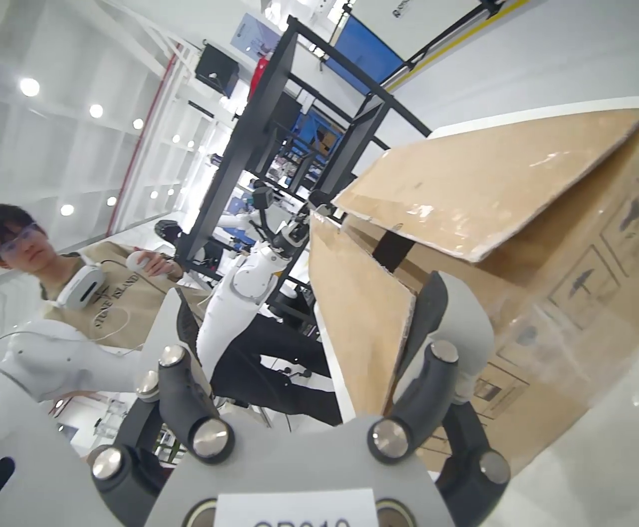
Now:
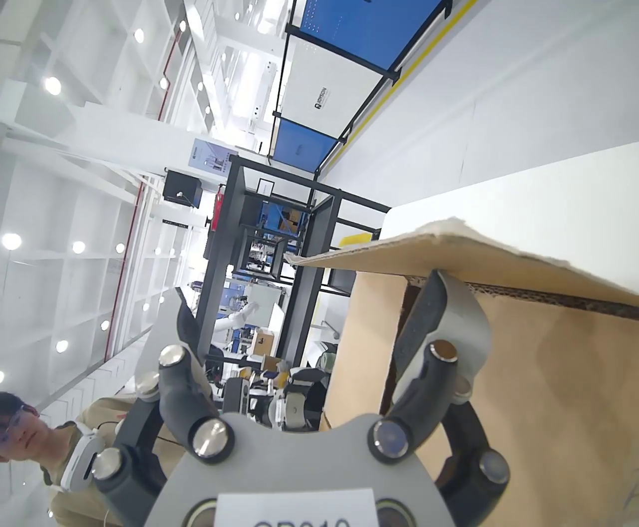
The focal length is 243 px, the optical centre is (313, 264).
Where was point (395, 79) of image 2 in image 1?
[493, 13]
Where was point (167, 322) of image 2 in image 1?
on the gripper
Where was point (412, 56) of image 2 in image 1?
out of view
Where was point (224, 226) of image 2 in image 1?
[259, 100]
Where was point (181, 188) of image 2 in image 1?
[217, 69]
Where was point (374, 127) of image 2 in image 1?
[446, 62]
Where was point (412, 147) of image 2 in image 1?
[477, 96]
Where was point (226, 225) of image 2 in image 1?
[261, 100]
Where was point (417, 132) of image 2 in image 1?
[490, 81]
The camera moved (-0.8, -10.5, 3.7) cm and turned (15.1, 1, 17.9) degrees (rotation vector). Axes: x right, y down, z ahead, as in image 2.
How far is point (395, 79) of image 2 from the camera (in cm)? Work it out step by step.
Match in image 1: (493, 13)
Lens distortion: too large to triangulate
Depth by eye ≈ 230.5 cm
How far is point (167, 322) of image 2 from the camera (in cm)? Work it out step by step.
Match in image 1: it moves with the camera, so can't triangulate
Depth by eye ≈ 9.3 cm
